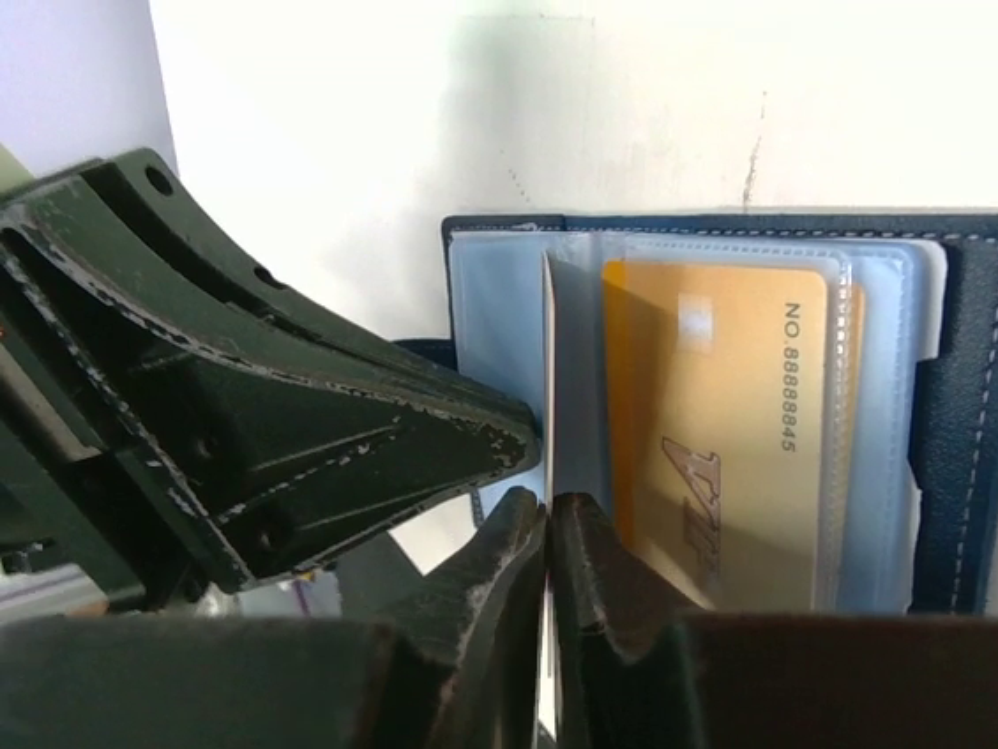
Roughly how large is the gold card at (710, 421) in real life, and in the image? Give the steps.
Actual span ~ 6.6 cm
Edge pixels: (704, 595), (717, 265)
Span in the image = sqrt((717 - 704)**2 + (595 - 265)**2) = 330 px
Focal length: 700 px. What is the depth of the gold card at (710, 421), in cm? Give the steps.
Depth = focal length * actual span / span in the image = 700 * 6.6 / 330 = 14.0 cm
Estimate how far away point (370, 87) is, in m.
0.241
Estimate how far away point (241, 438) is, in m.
0.165
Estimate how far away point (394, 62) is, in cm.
22.2
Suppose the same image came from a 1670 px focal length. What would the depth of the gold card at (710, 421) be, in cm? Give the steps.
Depth = focal length * actual span / span in the image = 1670 * 6.6 / 330 = 33.4 cm
